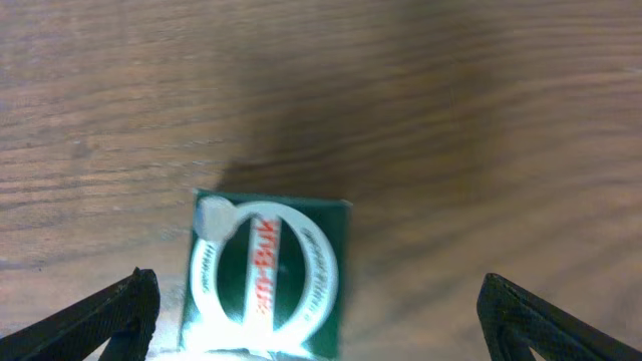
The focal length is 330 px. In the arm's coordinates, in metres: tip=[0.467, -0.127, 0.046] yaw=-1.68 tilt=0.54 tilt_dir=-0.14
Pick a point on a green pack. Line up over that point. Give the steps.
Green pack: pixel (262, 309)
Going straight down, the gripper lands at: (316, 279)
Error right in the image ~ -0.021 m
Error up in the image ~ -0.011 m
Image right, in the arm's axes = (cos(yaw), sin(yaw)) = (cos(-1.68), sin(-1.68)) = (-0.109, -0.994)
Image up, in the arm's axes = (-sin(yaw), cos(yaw)) = (0.994, -0.109)
Move = error right * image right + error up * image up = -0.021 * (-0.109, -0.994) + (-0.011) * (0.994, -0.109) = (-0.009, 0.022) m
Goal = tip + move = (0.467, -0.127) + (-0.009, 0.022) = (0.458, -0.105) m
Length of the move = sqrt((-0.009)**2 + 0.022**2) = 0.024 m
Lined up already (within 0.02 m)? 0.024 >= 0.02, so no
